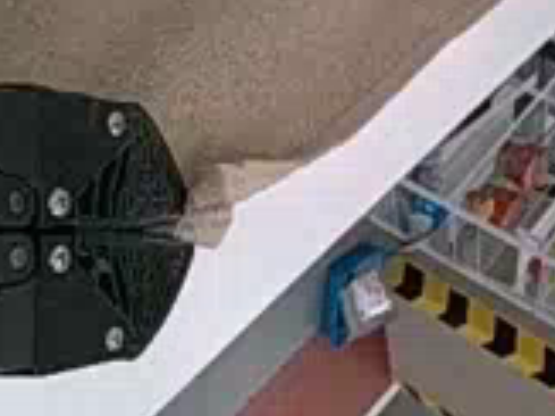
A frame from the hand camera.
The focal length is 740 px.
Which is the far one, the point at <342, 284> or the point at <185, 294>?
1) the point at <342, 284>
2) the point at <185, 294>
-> 1
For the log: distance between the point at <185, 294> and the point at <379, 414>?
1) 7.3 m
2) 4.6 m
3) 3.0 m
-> 3
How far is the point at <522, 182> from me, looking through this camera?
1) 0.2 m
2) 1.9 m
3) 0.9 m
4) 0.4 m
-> 2
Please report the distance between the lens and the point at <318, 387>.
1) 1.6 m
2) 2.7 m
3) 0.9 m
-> 2
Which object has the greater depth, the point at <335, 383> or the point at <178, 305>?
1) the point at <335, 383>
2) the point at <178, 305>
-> 1
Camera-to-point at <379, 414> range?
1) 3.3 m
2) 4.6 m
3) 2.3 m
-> 1
